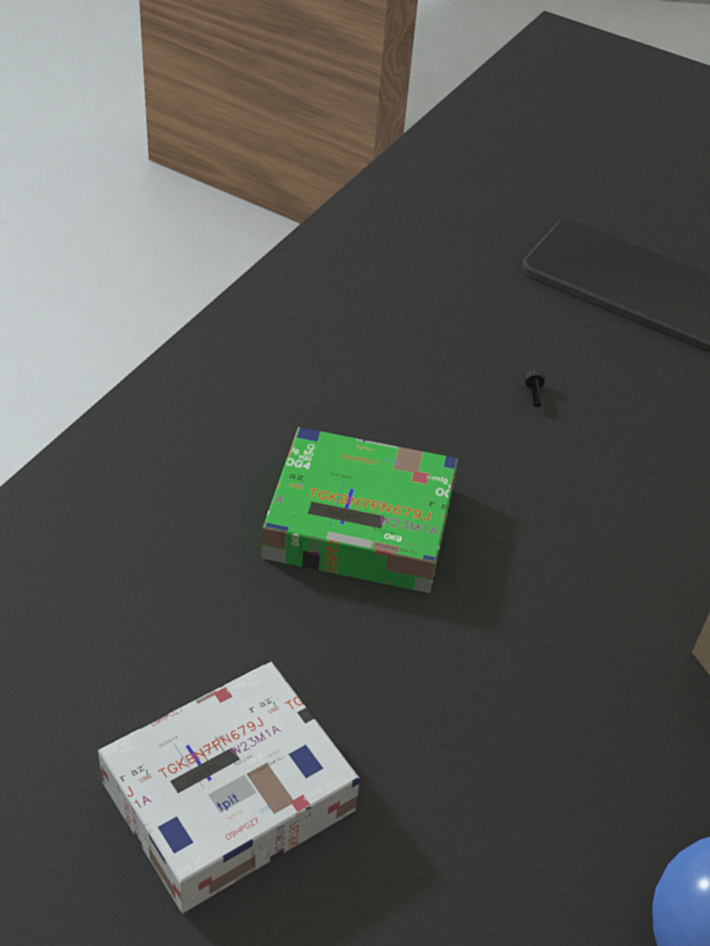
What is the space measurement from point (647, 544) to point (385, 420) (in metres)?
0.17

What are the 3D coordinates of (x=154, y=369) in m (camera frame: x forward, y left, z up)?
(0.752, 0.119, 0.062)

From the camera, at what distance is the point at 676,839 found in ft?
1.85

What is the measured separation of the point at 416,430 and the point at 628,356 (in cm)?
15.5

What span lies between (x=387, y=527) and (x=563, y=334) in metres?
0.23

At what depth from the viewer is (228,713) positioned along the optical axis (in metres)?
0.56

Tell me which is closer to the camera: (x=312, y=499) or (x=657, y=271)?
(x=312, y=499)

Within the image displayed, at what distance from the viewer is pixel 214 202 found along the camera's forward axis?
226.5cm

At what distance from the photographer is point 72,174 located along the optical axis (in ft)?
7.53

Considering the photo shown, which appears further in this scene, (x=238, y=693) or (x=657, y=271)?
(x=657, y=271)

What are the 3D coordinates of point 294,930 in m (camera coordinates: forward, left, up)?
(0.522, 0.025, -0.189)

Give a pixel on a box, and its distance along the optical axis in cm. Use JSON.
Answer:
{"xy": [227, 783], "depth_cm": 53.4}

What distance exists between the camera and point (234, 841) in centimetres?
51.7

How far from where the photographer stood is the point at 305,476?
66.5 centimetres

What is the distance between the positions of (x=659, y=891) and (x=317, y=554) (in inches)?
9.28

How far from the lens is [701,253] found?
2.855ft

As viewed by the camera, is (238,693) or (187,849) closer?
(187,849)

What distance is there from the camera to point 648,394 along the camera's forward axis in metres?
0.77
